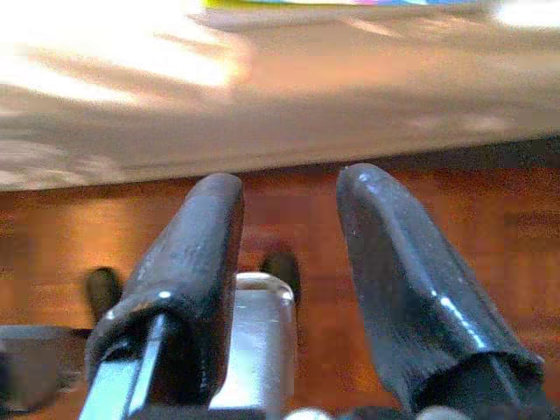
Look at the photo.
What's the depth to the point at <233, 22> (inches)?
10.5 inches

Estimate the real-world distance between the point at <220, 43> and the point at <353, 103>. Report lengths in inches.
5.2 inches

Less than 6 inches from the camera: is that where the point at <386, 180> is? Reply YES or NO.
YES

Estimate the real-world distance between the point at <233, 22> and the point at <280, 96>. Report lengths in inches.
2.8 inches

